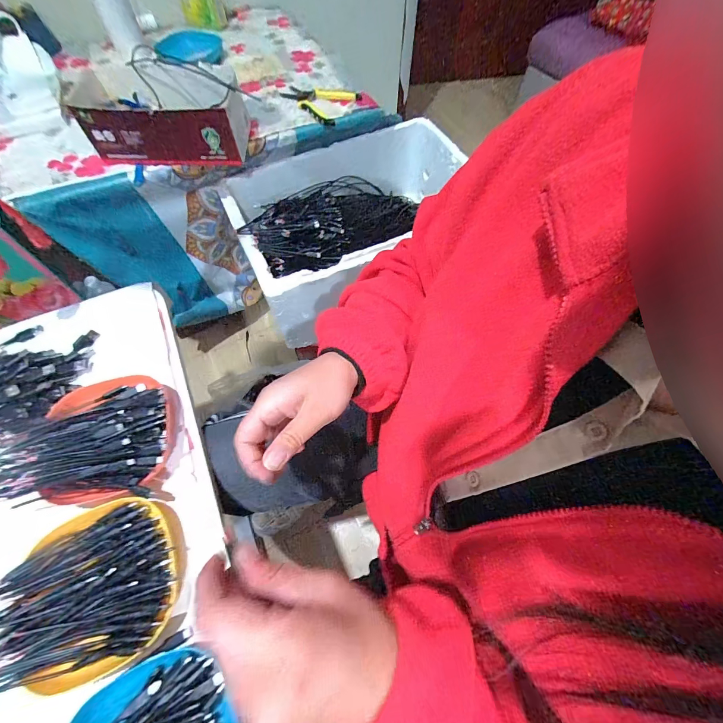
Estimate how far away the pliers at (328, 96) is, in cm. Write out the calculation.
Opposite edges: (279, 93), (362, 99)
Physical size parallel to the image plane ≈ 17.7 cm
Apparent size = √((362 - 279)² + (99 - 93)²) = 83 px
Focal length ≈ 330 px
Distance = focal length · physical size / apparent size = 330 · 17.7 / 83 = 70.4 cm
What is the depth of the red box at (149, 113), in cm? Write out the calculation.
Opposite edges: (64, 105), (246, 107)
Physical size parallel to the image plane ≈ 31.9 cm
Apparent size = √((246 - 64)² + (107 - 105)²) = 182 px
Distance = focal length · physical size / apparent size = 330 · 31.9 / 182 = 57.8 cm
